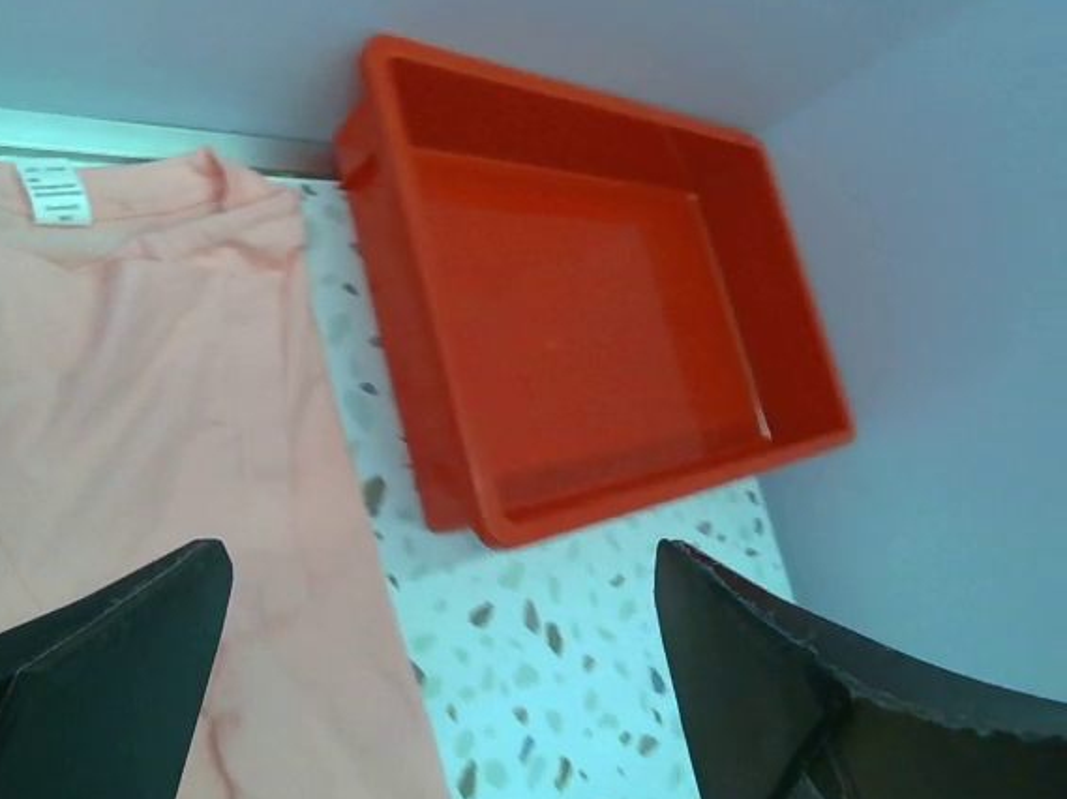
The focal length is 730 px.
Is the cloth seen at [102, 394] closer to the image's right edge than to its left edge?
No.
Suppose a robot must pull the small white neck label seen at [57, 192], not push it, so it lines up with the image centre. Which side of the small white neck label seen at [57, 192] should the gripper hold, right or left?
Right.
